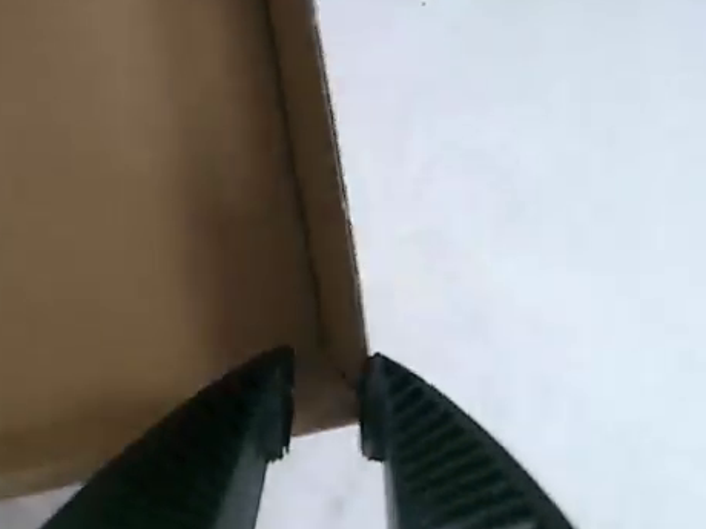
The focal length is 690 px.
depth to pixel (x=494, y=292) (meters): 0.19
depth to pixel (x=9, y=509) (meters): 0.16
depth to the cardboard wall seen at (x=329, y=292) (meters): 0.17
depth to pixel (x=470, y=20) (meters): 0.20
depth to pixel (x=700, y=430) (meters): 0.19
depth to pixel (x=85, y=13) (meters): 0.19
